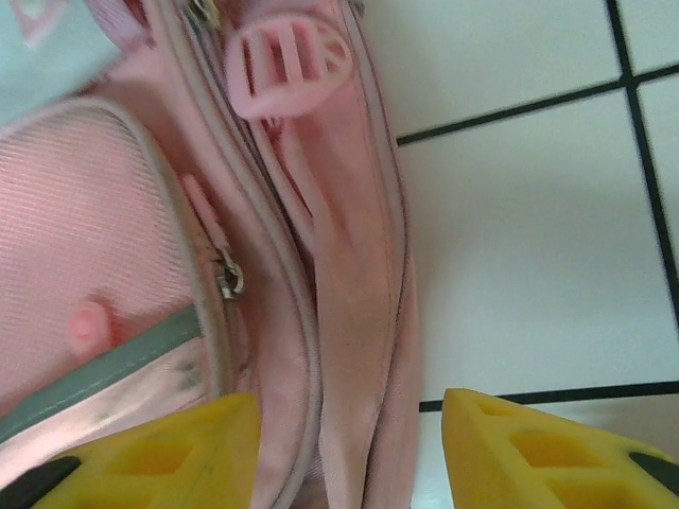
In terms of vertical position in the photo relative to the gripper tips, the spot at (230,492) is further down.
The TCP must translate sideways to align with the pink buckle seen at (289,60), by 1.8 cm to the left.
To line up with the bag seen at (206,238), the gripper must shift left.
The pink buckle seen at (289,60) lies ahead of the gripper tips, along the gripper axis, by 7.8 cm.
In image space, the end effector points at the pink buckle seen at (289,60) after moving up.
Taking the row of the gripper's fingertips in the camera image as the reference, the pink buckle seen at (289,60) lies above it.
